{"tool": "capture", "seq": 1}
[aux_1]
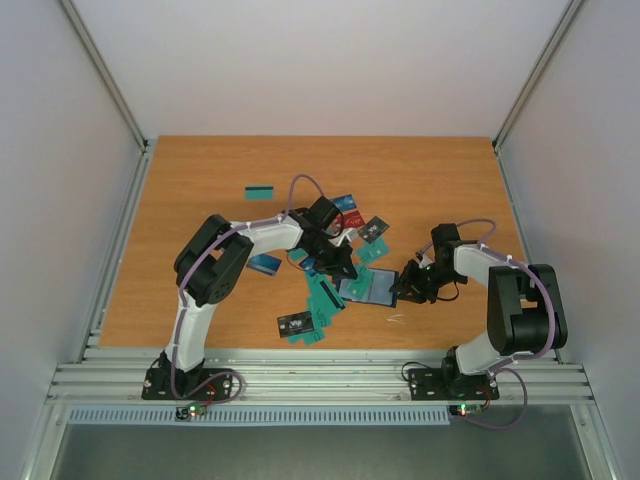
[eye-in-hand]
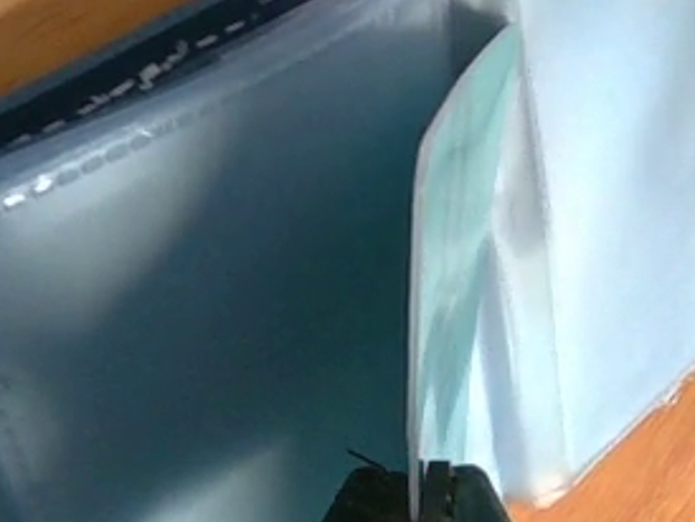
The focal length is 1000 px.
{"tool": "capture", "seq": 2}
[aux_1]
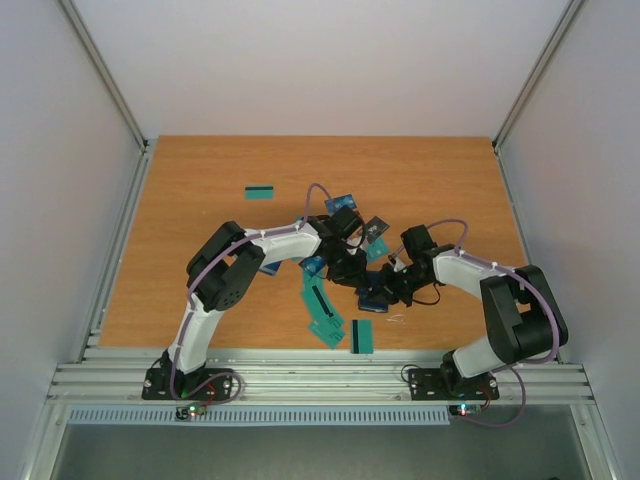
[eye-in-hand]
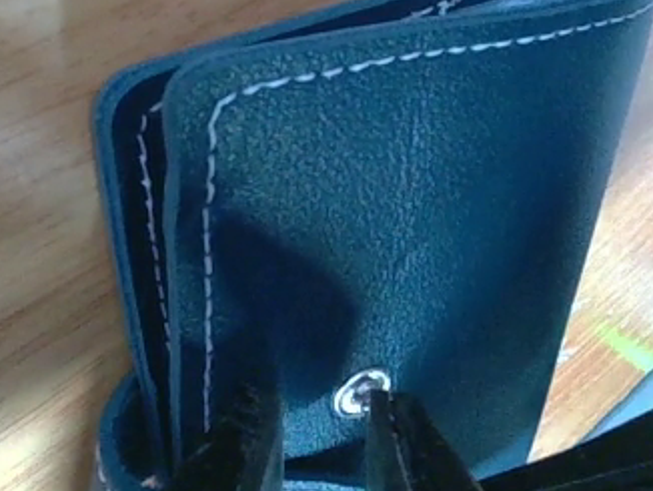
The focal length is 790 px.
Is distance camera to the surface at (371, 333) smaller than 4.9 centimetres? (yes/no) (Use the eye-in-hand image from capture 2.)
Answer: no
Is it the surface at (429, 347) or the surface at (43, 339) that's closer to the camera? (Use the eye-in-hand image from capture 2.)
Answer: the surface at (43, 339)
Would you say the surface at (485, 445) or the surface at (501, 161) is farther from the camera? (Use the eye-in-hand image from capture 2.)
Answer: the surface at (485, 445)
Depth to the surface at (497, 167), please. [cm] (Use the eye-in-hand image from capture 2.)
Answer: about 9.6 centimetres
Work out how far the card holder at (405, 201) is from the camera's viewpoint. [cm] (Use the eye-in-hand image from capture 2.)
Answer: about 9.1 centimetres
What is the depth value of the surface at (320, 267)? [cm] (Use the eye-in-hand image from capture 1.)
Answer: about 10.9 centimetres
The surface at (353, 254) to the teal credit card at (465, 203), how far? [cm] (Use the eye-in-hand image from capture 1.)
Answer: about 1.5 centimetres
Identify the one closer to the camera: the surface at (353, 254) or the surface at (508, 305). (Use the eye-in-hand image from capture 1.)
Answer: the surface at (353, 254)
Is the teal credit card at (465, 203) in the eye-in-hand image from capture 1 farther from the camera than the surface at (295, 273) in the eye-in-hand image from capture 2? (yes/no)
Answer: yes
